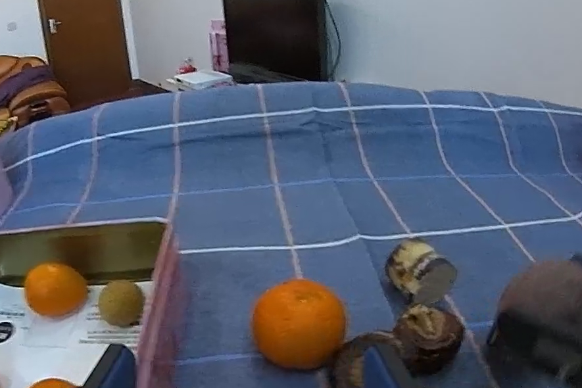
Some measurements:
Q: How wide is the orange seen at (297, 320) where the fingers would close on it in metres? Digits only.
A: 0.044
